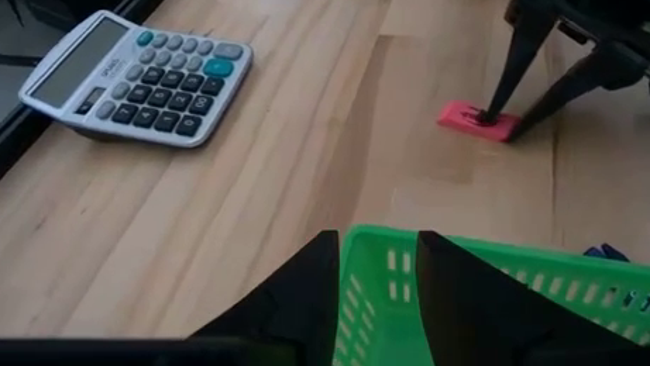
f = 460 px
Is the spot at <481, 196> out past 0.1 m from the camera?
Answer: Yep.
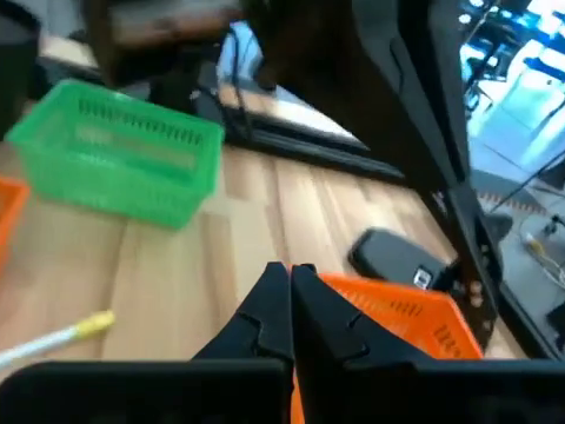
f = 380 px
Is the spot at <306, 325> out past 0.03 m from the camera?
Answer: Yep.
